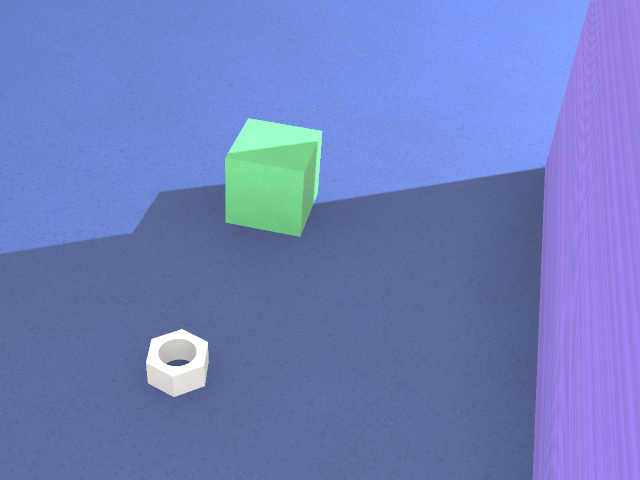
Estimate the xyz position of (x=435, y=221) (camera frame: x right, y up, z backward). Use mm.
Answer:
(50, 8, -374)

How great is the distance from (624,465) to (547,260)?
0.589 ft

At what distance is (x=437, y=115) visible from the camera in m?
0.446

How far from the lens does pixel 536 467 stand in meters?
0.268

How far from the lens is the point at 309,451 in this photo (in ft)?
0.899

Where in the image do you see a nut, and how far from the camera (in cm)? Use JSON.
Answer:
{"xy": [177, 350], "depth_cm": 29.8}

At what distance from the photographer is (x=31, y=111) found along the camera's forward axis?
42.4 cm

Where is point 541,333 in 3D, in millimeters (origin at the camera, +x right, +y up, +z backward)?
(81, -34, -315)

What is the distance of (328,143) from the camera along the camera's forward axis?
41.8 centimetres

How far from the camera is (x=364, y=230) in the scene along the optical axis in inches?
14.40

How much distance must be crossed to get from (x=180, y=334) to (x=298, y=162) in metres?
0.089

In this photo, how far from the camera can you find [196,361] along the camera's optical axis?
287mm

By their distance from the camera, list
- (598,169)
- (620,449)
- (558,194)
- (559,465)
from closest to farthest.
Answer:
(620,449)
(559,465)
(598,169)
(558,194)

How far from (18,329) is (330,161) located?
0.164 meters

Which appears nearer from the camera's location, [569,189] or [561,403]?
[561,403]

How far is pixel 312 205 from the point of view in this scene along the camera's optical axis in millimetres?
376

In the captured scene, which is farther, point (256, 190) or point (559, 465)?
point (256, 190)
